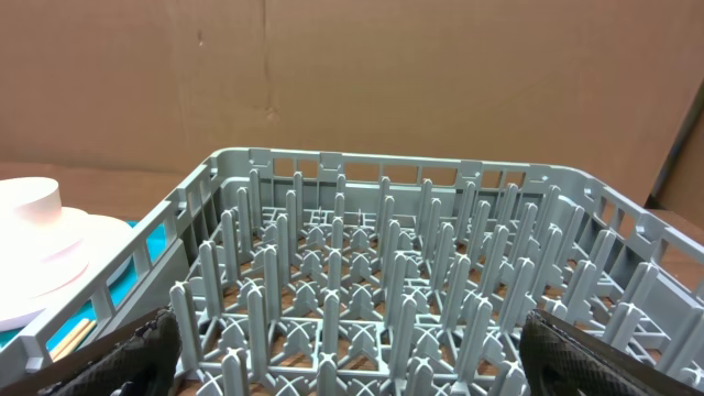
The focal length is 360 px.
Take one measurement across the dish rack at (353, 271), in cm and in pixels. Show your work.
Actual size ≈ 47.7 cm
Edges: (100, 272), (666, 272)
Size in pixels = 666 − 100 = 566 px
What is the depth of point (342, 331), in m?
0.306
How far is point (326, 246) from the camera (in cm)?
42.2
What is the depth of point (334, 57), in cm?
53.6
